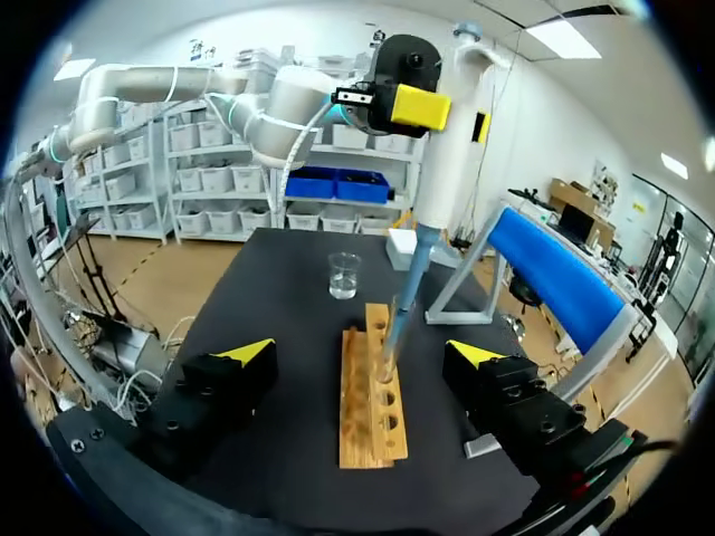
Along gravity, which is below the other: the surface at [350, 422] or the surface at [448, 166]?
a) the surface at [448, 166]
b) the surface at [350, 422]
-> b) the surface at [350, 422]
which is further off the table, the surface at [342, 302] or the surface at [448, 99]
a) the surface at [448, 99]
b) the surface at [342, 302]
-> a) the surface at [448, 99]
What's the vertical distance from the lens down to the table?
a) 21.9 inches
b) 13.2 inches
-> b) 13.2 inches
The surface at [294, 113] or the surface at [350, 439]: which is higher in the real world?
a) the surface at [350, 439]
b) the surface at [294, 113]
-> b) the surface at [294, 113]
